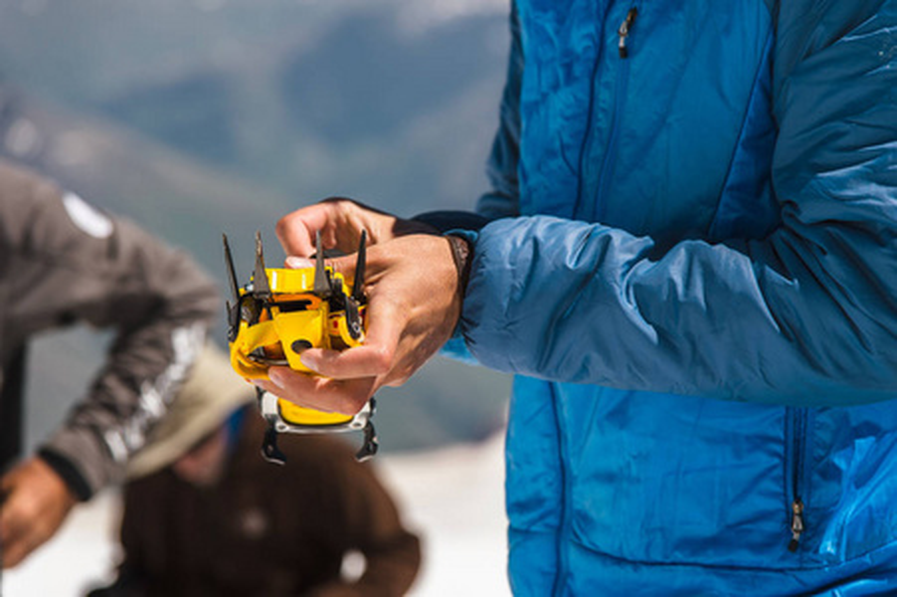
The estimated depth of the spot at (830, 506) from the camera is 1046 mm.
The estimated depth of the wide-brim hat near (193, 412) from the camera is 2708 mm.
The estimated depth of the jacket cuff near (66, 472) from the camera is 2408 mm.
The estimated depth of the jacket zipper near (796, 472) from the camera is 1050 mm.
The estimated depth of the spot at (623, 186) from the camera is 1110 mm.
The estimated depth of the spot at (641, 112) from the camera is 1100 mm.
